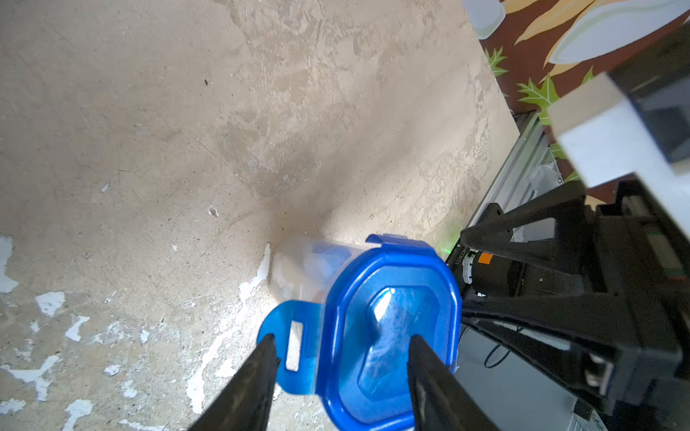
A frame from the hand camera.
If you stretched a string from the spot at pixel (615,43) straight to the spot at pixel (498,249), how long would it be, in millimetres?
372mm

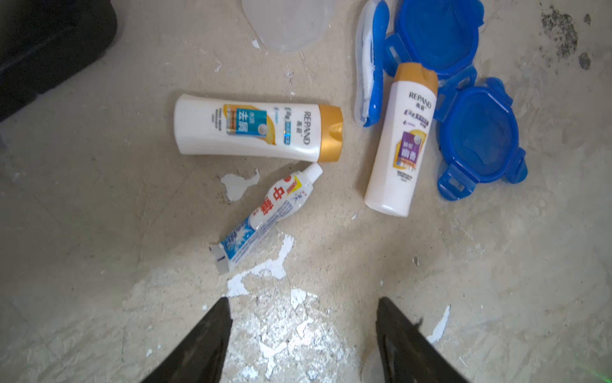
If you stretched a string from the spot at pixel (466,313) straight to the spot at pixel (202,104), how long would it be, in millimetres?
282mm

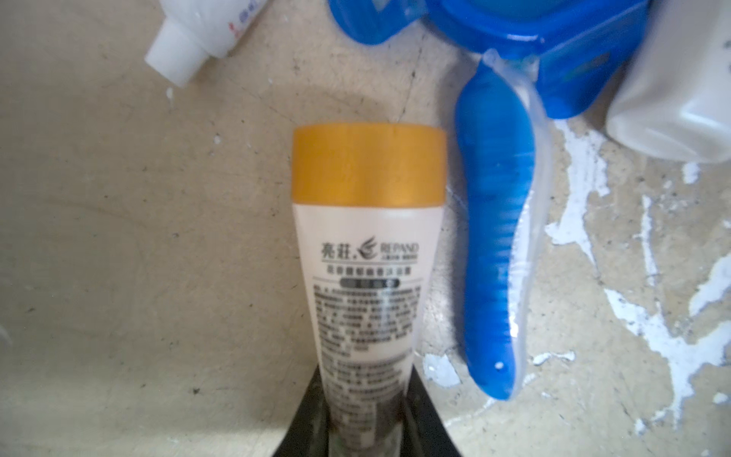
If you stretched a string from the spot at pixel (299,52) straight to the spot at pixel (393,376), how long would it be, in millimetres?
98mm

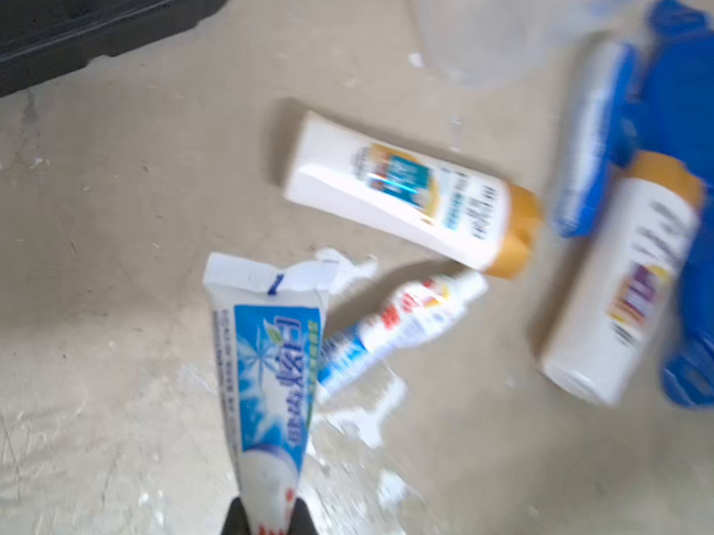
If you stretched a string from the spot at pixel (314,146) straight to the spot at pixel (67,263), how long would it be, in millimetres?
117mm

